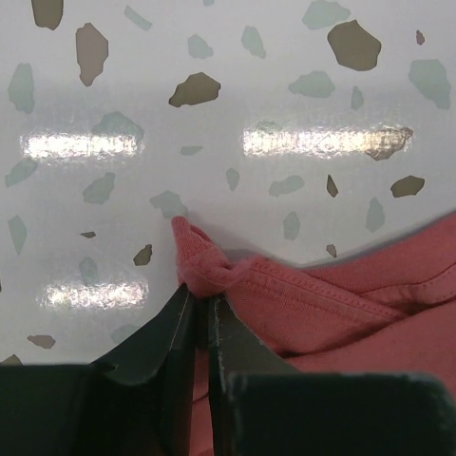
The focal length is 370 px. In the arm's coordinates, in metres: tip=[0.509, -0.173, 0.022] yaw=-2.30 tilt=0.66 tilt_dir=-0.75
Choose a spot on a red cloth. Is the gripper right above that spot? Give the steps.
Red cloth: pixel (429, 304)
Where the gripper would land: (203, 287)
Offset right in the image ≈ 0.096 m
Offset up in the image ≈ -0.007 m
Image right, in the arm's axes = (cos(yaw), sin(yaw)) = (cos(-2.30), sin(-2.30)) = (-0.666, -0.746)
Image up, in the arm's axes = (-sin(yaw), cos(yaw)) = (0.746, -0.666)
Move = offset right × image right + offset up × image up = 0.096 × (-0.666, -0.746) + (-0.007) × (0.746, -0.666) = (-0.069, -0.067) m
New position = tip + move = (0.509, -0.173) + (-0.069, -0.067) = (0.440, -0.240) m
Distance to move = √((-0.069)² + (-0.067)²) = 0.096 m
Lined up (within 0.02 m)? 0.096 ≥ 0.02, so no
